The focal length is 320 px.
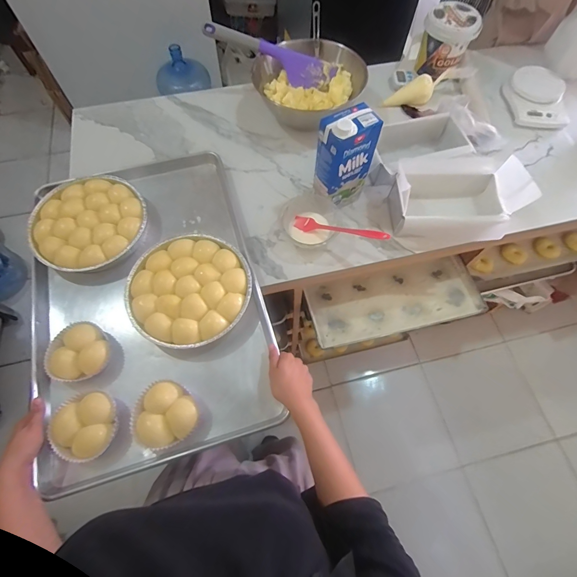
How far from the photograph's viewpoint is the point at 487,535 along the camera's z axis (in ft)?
3.525

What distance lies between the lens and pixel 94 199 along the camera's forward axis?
0.640 m

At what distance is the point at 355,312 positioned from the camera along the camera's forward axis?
2.543 ft

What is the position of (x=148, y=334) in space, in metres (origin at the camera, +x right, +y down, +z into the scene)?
(-0.237, 0.078, 0.544)

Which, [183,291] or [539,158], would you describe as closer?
[183,291]

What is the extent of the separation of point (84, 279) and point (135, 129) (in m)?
0.406

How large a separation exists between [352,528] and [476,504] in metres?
1.070

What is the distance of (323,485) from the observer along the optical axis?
422mm

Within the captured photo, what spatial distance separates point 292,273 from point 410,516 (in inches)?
42.89

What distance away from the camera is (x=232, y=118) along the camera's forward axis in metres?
0.808

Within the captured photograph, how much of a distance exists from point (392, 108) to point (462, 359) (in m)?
1.060

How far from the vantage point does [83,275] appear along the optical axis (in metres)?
0.602

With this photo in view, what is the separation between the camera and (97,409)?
501 millimetres

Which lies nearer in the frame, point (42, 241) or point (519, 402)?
point (42, 241)

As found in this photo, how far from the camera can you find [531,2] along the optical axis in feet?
2.704

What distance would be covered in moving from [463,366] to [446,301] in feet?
2.467

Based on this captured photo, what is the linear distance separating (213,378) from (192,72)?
1.575m

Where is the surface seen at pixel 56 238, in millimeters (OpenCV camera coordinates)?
(-434, -93, 603)

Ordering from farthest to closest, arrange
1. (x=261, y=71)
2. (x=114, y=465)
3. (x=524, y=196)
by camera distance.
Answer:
(x=261, y=71)
(x=524, y=196)
(x=114, y=465)

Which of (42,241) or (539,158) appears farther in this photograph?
(539,158)

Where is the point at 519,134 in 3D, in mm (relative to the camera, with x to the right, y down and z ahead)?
(583, -388, 815)

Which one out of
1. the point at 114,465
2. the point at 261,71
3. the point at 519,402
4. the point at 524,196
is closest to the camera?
the point at 114,465

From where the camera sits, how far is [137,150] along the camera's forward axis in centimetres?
74.0
